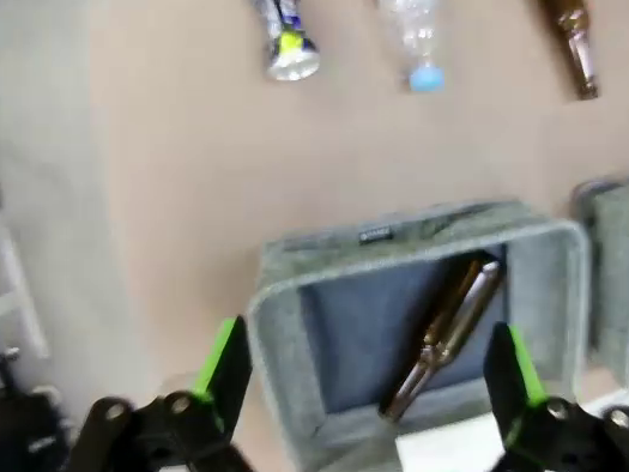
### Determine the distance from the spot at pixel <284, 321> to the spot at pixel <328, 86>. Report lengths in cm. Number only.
23.0

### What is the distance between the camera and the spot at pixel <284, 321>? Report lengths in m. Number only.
0.409

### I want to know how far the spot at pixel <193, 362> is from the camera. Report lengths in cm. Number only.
44.0

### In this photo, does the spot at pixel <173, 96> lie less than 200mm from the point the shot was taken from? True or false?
False

